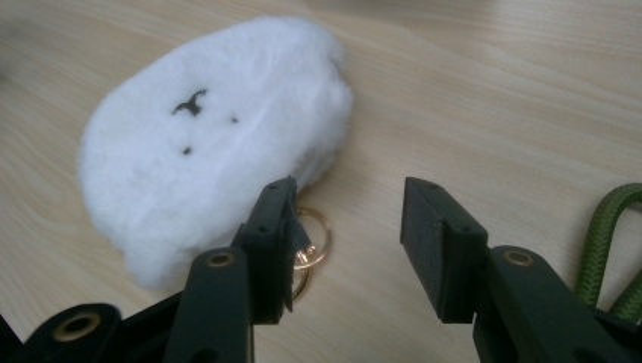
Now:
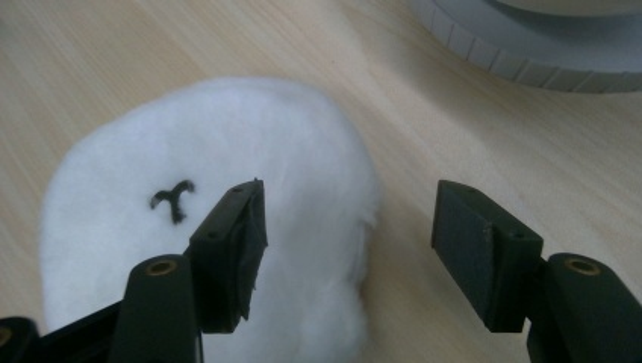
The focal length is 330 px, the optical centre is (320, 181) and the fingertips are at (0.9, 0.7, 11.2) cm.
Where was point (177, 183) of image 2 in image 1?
[193, 94]
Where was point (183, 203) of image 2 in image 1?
[199, 100]
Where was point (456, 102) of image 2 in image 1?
out of view
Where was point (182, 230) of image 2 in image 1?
[202, 118]
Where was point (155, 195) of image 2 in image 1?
[176, 108]
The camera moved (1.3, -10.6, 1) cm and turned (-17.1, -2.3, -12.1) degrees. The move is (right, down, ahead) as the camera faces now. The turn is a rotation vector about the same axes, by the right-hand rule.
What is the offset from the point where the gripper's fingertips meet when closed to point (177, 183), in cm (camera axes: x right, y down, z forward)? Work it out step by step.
Match in image 1: (193, 94)
Lens distortion: small
Corrected for the turn = (193, 94) rotated by (17.1, 2.3, 12.1) degrees = (225, -50)
Shift in y = -50 - 183 = -233 px
Pixels from centre = -50 - 181 = -231 px
Depth = (focal length * move down - pixels from centre * move ahead) / shift = (330 * (-10.6) - (-231) * 1) / (-233) = (-3498 - (-231)) / (-233) = -3267 / (-233) = 14.0 cm
Right of the camera = (x - centre x) * depth / focal length = (177 - 320) * 14.0 / 330 = -6.1 cm
Down from the camera = (y - centre y) * depth / focal length = (183 - 181) * 14.0 / 330 = 0.1 cm
From the fingertips = (right, down, depth) - fingertips = (-6.1, 0.1, 14.0) - (0.9, 0.7, 11.2) = (-7.0, -0.6, 2.8) cm
If I closed now, would that point be between the fingertips? no
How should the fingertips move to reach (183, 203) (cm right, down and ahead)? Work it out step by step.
Match in image 1: (199, 100)
Lens distortion: small
Corrected for the turn = (199, 100) rotated by (17.1, 2.3, 12.1) degrees = (231, -41)
Shift in y = -41 - 203 = -244 px
Pixels from centre = -41 - 181 = -222 px
Depth = (focal length * move down - pixels from centre * move ahead) / shift = (330 * (-10.6) - (-222) * 1) / (-244) = (-3498 - (-222)) / (-244) = -3276 / (-244) = 13.4 cm
Right of the camera = (x - centre x) * depth / focal length = (183 - 320) * 13.4 / 330 = -5.6 cm
Down from the camera = (y - centre y) * depth / focal length = (203 - 181) * 13.4 / 330 = 0.9 cm
From the fingertips = (right, down, depth) - fingertips = (-5.6, 0.9, 13.4) - (0.9, 0.7, 11.2) = (-6.5, 0.2, 2.2) cm
If I closed now, would that point be between the fingertips? no
